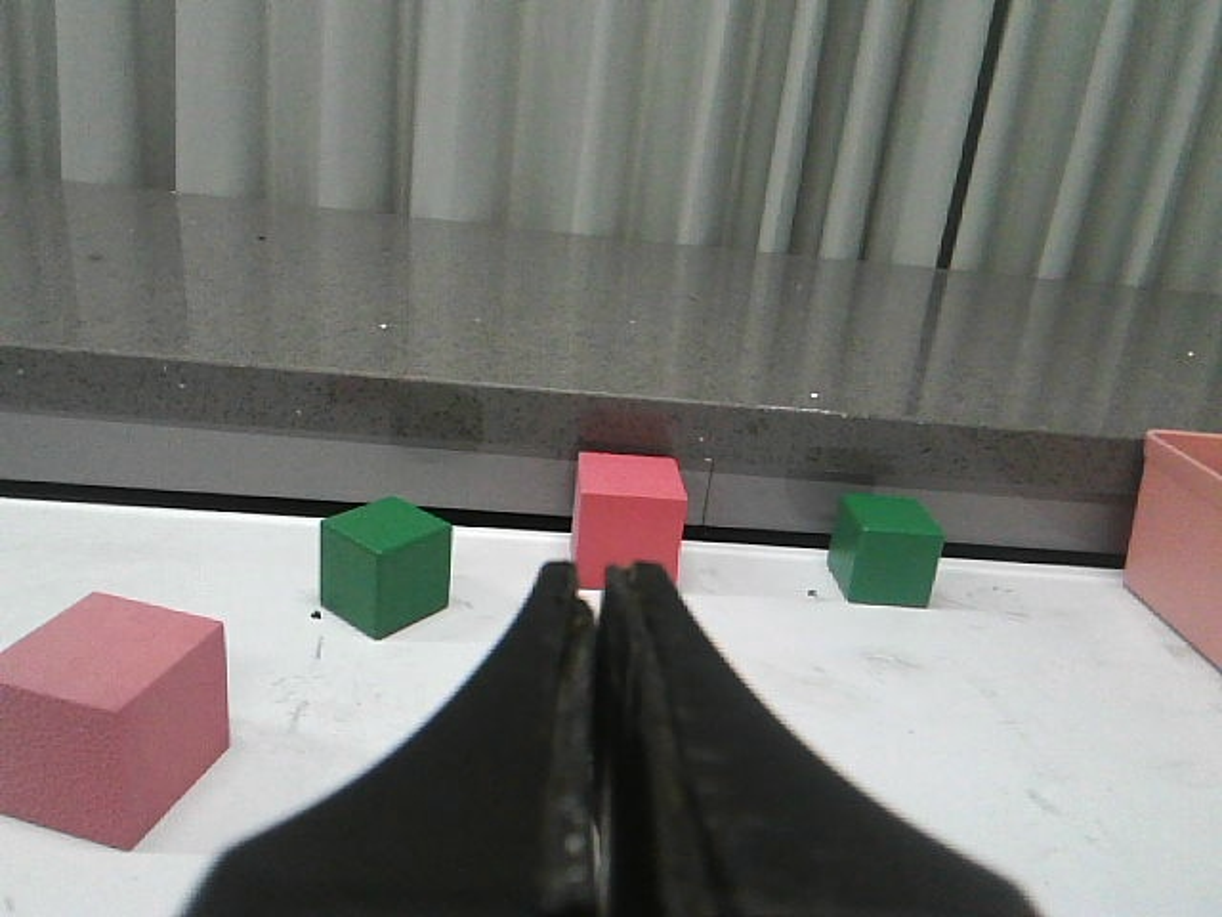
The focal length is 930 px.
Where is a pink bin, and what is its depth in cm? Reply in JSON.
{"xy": [1173, 568], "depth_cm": 55.2}
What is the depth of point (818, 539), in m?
0.617
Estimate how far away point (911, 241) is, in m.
1.187
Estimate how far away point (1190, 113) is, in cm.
114.3
